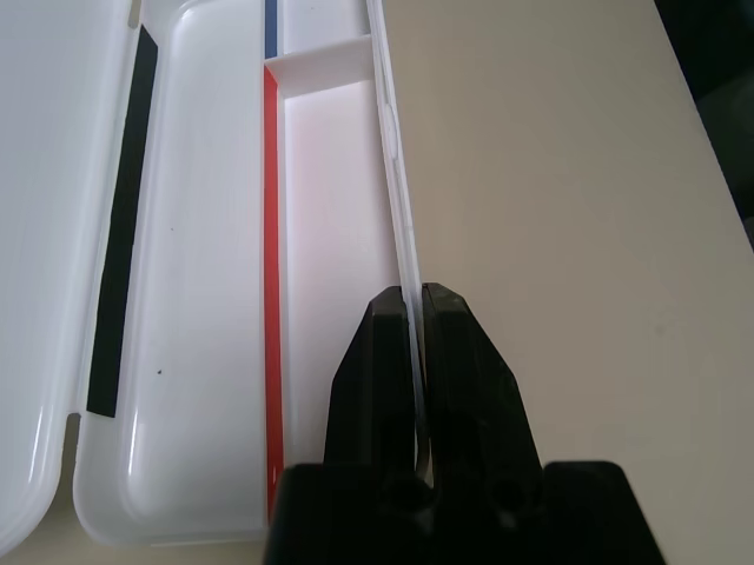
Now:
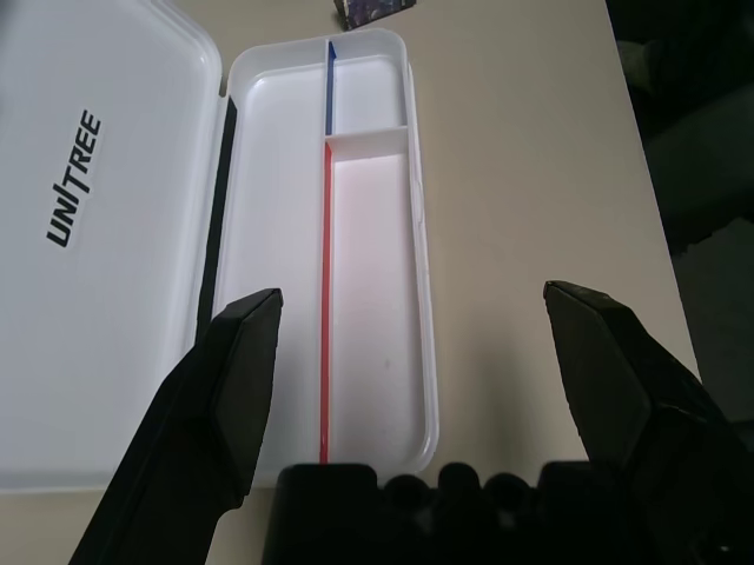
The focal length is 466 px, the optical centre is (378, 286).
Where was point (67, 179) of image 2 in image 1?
out of view
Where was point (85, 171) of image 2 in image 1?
out of view
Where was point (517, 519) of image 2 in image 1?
on the gripper
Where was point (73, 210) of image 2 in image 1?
out of view
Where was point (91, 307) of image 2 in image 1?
out of view
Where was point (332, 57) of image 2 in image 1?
out of view
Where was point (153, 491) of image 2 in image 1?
on the gripper
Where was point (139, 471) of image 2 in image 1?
on the gripper
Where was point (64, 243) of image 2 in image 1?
out of view
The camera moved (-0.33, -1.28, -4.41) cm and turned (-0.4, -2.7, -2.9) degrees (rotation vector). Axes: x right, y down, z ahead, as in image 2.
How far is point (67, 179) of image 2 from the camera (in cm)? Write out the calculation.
Match in image 1: out of view, so can't triangulate
Depth ≈ 15.4 cm
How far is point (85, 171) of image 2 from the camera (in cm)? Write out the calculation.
Match in image 1: out of view, so can't triangulate
Depth ≈ 16.0 cm
